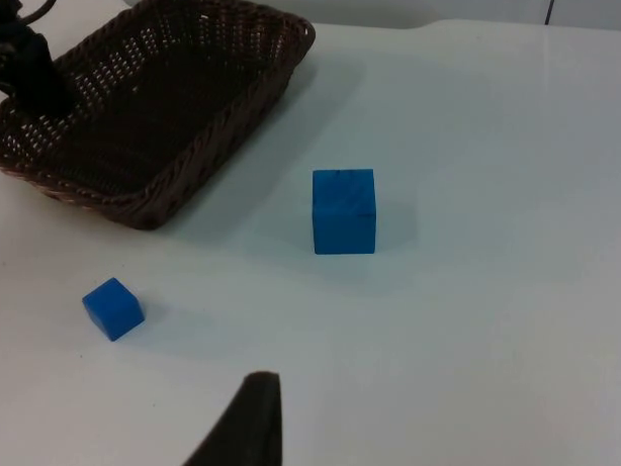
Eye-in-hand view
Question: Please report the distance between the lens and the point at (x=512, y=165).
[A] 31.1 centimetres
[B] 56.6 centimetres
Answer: B

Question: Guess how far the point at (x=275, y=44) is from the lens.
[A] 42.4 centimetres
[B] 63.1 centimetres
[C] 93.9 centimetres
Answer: B

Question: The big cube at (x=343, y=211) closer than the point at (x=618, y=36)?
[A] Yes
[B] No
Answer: A

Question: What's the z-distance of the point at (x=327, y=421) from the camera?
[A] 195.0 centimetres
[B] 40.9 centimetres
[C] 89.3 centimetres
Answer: B

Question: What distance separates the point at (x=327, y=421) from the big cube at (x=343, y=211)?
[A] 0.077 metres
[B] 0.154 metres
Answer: B

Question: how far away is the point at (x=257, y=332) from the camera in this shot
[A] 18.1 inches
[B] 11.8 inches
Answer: A

